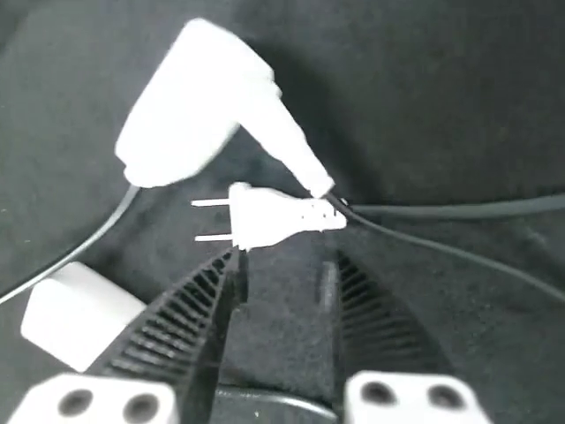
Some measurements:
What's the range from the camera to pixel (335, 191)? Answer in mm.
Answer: about 137 mm
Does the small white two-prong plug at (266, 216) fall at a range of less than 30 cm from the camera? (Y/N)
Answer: Y
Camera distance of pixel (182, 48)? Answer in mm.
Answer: about 117 mm
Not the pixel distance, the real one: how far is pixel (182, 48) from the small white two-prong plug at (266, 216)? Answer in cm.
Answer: about 5.9 cm
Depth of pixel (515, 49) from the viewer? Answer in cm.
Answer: about 11.4 cm
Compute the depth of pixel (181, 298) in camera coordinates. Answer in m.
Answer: about 0.106 m
